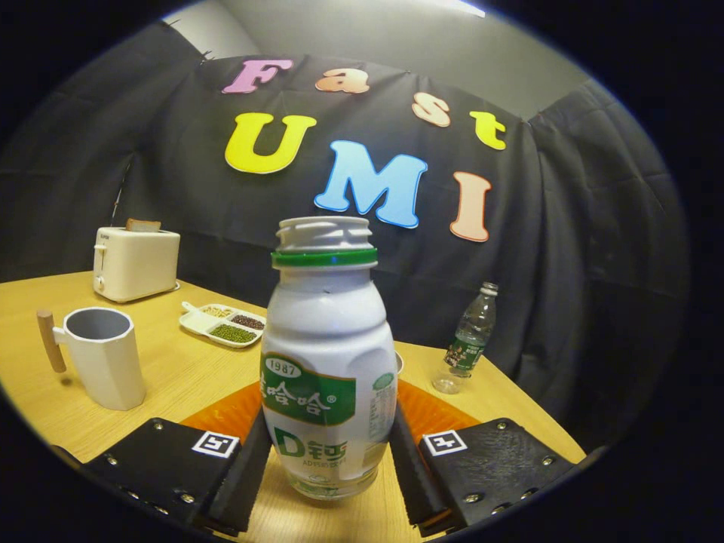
Q1. Find the distance between the spot at 345,380 and the camera. Answer in centimetres. Return JSON.
A1. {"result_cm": 7.5}

Q2. Which is nearest the camera out of the uncapped bottle at 327,362 and the spot at 446,164? Return JSON.
A2. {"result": "uncapped bottle at 327,362"}

Q3. depth from camera for the spot at 289,343
Answer in centimetres. Return JSON.
A3. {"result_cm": 7.7}

Q4. From the uncapped bottle at 327,362, how far is the spot at 240,449? Answer in centimetres. Return JSON.
A4. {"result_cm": 5.4}

Q5. So how far away from us is the spot at 188,216 in this picture? Answer in centimetres. Return JSON.
A5. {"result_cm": 72.4}

Q6. Along the viewing direction, how far away is the spot at 282,255? Answer in centimetres. Return JSON.
A6. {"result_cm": 8.3}

